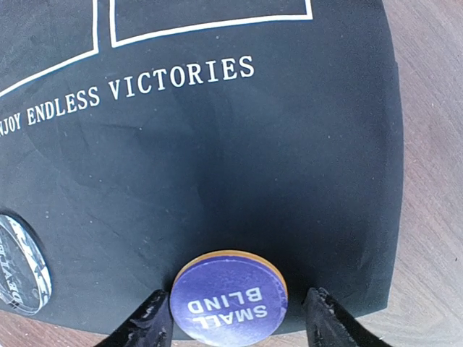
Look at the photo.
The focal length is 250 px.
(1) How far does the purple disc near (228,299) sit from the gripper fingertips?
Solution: 0.9 cm
